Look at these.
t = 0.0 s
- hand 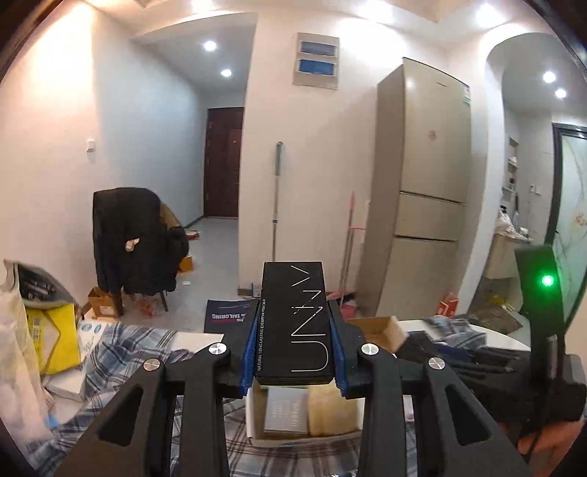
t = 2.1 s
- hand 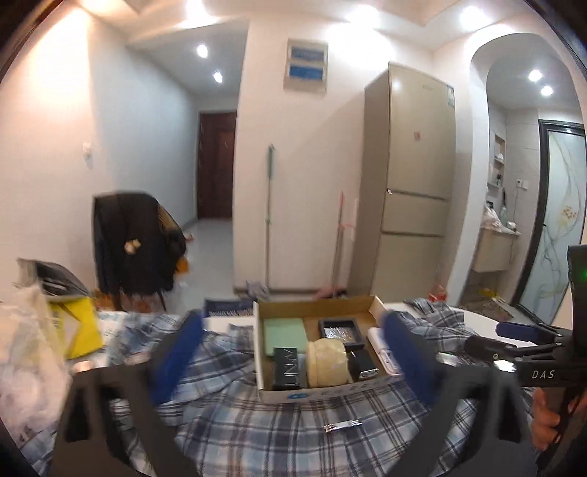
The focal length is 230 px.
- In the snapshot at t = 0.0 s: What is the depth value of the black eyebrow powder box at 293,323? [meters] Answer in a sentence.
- The black eyebrow powder box at 293,323 sits about 0.10 metres away.
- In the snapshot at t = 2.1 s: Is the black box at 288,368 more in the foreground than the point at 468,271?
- Yes
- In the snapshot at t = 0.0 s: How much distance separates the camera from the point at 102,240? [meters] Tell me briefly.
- 0.95 metres or so.
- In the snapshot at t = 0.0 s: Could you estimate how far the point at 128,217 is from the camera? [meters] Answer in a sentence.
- It's 1.03 metres away.
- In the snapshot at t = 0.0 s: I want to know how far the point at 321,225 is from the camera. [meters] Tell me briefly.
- Maybe 1.61 metres.
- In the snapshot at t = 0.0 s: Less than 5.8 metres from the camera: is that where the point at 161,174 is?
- Yes
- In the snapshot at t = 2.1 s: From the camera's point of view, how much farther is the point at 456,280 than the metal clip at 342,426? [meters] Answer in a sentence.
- I'd say 1.30 metres.
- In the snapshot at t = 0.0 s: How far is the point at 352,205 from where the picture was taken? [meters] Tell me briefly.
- Roughly 1.37 metres from the viewpoint.
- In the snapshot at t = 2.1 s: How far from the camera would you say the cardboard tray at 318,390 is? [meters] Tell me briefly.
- About 0.23 metres from the camera.
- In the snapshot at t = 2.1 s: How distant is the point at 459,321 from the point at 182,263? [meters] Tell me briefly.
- About 2.22 metres, straight-line.
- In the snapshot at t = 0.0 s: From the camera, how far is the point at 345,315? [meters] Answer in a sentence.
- The point at 345,315 sits about 1.53 metres away.
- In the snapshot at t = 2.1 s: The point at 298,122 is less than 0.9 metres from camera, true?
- No
